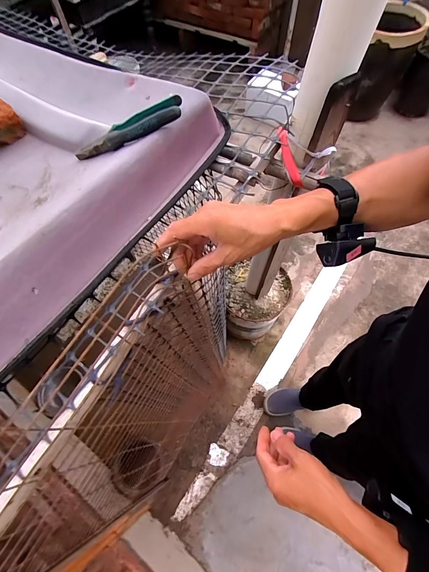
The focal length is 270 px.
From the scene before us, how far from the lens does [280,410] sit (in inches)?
44.86

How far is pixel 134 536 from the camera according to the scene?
0.86 metres

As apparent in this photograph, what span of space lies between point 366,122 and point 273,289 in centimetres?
170.3

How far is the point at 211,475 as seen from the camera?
3.642 ft

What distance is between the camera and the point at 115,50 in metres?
0.83

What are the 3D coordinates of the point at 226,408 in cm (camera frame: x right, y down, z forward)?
(5.3, 53.9, 120.9)

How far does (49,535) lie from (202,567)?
1.993 ft

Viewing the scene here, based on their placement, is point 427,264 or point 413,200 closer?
point 413,200

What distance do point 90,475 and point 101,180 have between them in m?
1.10

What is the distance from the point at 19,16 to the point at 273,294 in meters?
1.28

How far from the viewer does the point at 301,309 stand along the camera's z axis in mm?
1401

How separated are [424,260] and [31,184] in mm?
1775

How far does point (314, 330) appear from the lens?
134.6 cm

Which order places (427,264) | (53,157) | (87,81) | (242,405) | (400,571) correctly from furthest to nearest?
(427,264) → (242,405) → (87,81) → (53,157) → (400,571)

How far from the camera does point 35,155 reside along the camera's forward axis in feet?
1.70

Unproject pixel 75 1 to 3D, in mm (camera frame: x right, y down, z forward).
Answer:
(-922, -1887, 1817)

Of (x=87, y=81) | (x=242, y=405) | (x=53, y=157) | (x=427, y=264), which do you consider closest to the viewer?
(x=53, y=157)

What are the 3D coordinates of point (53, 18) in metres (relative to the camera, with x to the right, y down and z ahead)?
(-1.115, -1.853, 1.900)

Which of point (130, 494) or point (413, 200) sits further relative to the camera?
point (130, 494)

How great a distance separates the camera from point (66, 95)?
1.923 feet

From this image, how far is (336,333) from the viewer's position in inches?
53.09

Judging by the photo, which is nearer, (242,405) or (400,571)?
(400,571)

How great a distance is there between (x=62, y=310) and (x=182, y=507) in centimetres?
111.1
